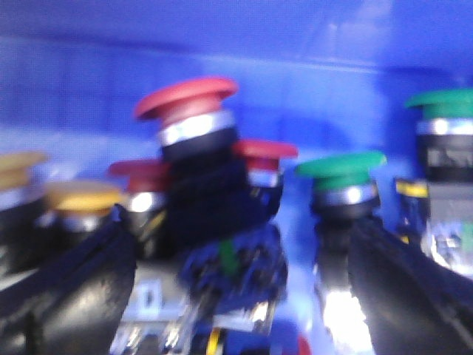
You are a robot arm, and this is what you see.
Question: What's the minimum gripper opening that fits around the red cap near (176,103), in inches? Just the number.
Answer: 0.4

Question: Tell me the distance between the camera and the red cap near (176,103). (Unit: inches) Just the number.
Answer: 4.6

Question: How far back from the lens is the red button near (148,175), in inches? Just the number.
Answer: 5.4

